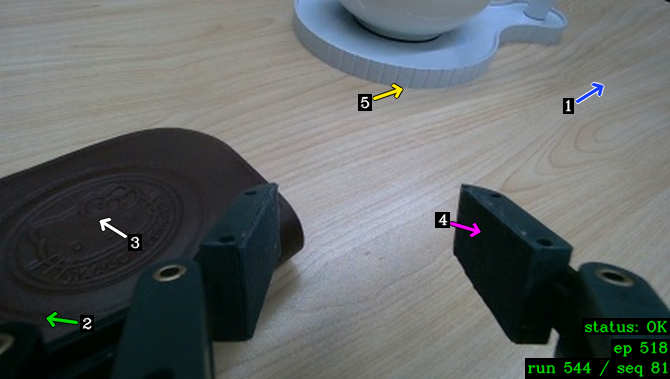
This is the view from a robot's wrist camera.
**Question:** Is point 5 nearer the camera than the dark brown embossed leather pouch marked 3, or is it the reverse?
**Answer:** The dark brown embossed leather pouch marked 3.

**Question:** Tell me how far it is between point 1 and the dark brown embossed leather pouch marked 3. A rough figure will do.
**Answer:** 351 mm.

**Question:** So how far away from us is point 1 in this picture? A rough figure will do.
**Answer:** 278 mm.

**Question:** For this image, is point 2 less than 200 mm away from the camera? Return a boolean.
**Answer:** True

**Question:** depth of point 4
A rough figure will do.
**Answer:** 89 mm.

